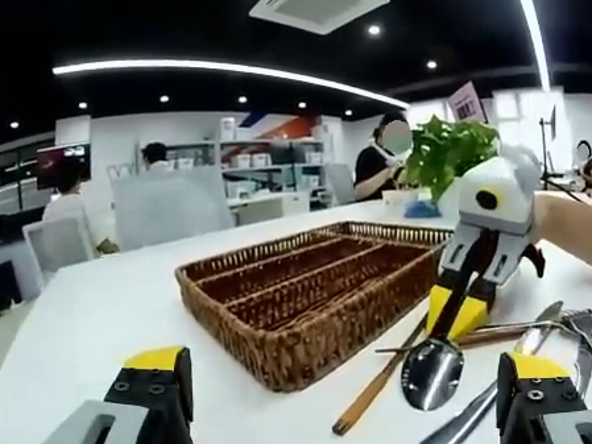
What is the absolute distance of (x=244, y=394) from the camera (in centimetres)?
17.7

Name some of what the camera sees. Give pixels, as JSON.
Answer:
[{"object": "desk", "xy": [82, 311]}]

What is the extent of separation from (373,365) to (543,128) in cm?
315.5

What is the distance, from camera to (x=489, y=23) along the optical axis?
1965 millimetres

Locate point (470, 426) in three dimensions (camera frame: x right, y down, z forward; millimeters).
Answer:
(94, 122, 106)

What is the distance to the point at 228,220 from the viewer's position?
1053mm

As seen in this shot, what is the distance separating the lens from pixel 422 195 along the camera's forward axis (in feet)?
2.762

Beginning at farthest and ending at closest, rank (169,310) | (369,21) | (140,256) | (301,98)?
(301,98), (369,21), (140,256), (169,310)

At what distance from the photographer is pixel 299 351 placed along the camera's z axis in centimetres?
17.9

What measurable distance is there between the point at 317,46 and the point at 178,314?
11.868ft

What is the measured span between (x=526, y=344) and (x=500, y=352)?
2.6 cm

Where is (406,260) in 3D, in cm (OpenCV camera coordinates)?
(14.7, 5.2, 34.9)

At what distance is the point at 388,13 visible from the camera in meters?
2.230

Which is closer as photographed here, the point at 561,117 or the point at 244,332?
the point at 244,332

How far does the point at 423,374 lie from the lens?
0.527 ft

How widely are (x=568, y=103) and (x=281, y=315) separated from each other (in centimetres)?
538.6

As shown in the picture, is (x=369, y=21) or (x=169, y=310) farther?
(x=369, y=21)

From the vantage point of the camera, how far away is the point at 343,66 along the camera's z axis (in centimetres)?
364.5
